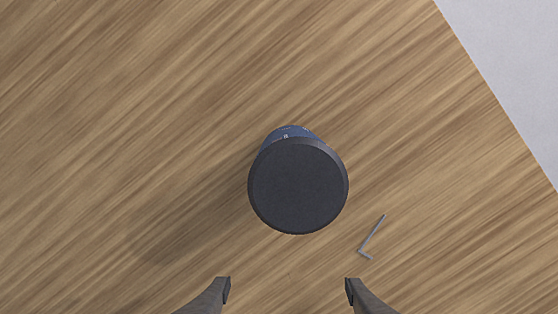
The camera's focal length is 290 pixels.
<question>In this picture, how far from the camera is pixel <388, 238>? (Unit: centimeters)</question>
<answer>31.8 centimeters</answer>
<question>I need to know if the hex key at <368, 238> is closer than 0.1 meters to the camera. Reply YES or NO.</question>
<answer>NO</answer>
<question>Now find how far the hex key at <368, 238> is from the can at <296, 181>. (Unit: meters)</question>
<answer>0.175 meters</answer>
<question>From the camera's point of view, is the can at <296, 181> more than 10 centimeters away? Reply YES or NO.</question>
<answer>YES</answer>
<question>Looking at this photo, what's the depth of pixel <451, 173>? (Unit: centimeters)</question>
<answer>30.5 centimeters</answer>
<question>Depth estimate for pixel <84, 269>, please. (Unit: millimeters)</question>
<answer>327 millimeters</answer>
